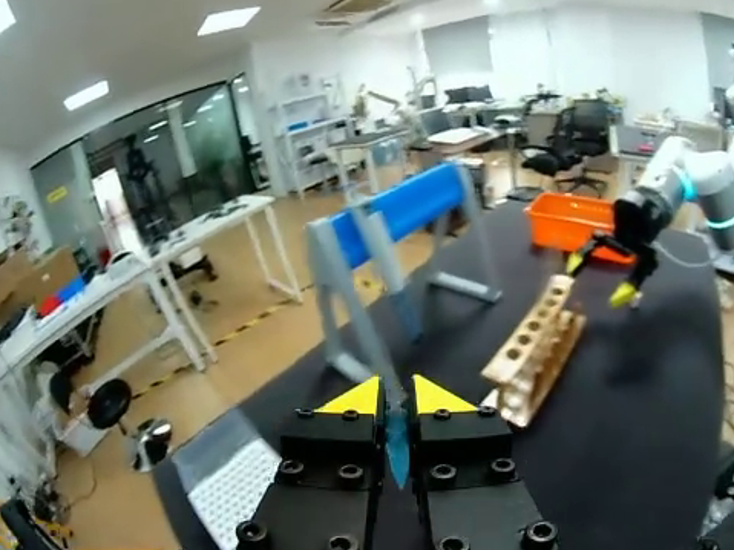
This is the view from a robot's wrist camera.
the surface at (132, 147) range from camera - 2.23 m
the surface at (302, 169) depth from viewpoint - 4.58 m
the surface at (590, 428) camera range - 0.32 m
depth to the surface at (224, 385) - 1.65 m
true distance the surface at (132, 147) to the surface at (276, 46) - 2.92 m
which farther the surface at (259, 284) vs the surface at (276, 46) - the surface at (276, 46)
